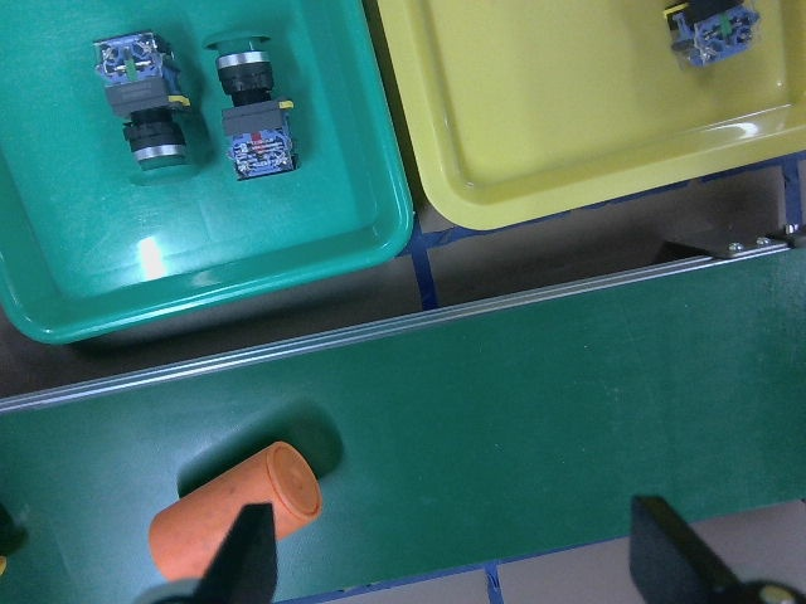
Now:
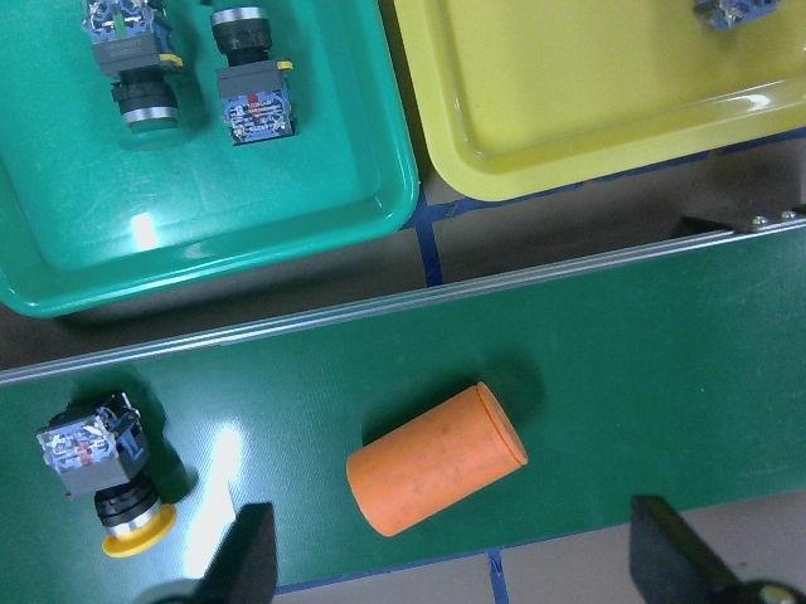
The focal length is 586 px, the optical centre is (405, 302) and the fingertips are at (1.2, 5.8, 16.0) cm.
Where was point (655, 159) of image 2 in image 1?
[638, 188]
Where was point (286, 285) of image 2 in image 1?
[288, 309]
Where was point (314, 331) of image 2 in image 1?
[311, 356]
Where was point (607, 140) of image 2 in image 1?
[592, 171]
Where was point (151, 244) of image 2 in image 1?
[159, 273]
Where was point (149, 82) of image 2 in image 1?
[158, 122]
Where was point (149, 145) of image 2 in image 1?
[158, 180]
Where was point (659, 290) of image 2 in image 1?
[640, 313]
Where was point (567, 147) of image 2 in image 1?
[554, 178]
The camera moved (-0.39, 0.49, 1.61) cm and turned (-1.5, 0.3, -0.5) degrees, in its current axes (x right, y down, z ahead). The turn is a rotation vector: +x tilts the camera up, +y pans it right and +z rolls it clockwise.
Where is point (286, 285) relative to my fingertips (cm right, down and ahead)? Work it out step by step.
Same point in image 1: (288, 309)
Lens distortion: small
With the camera's turn undone = (288, 309) rotated by (1.5, -0.3, 0.5) degrees = (285, 293)
Shift in y = 293 − 285 = 8 px, too small to triangulate
Estimated depth ≈ 35.8 cm
Right of the camera = (x − centre x) × depth ÷ focal length = (286 − 405) × 35.8 ÷ 586 = -7.3 cm
Down from the camera = (y − centre y) × depth ÷ focal length = (285 − 302) × 35.8 ÷ 586 = -1.0 cm
From the fingertips = (right, down, depth) − fingertips = (-7.3, -1.0, 35.8) − (1.2, 5.8, 16.0) = (-8.5, -6.8, 19.8) cm
If I closed now, would that point be between the fingertips? no
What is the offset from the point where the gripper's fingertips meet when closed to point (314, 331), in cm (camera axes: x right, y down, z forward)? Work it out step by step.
Same point in image 1: (311, 356)
Lens distortion: small
With the camera's turn undone = (311, 356) rotated by (1.5, -0.3, 0.5) degrees = (308, 340)
Shift in y = 340 − 331 = 9 px, too small to triangulate
Estimated depth ≈ 29.6 cm
Right of the camera = (x − centre x) × depth ÷ focal length = (314 − 405) × 29.6 ÷ 586 = -4.6 cm
Down from the camera = (y − centre y) × depth ÷ focal length = (331 − 302) × 29.6 ÷ 586 = 1.5 cm
From the fingertips = (right, down, depth) − fingertips = (-4.6, 1.5, 29.6) − (1.2, 5.8, 16.0) = (-5.8, -4.3, 13.6) cm
If I closed now, would that point be between the fingertips? no
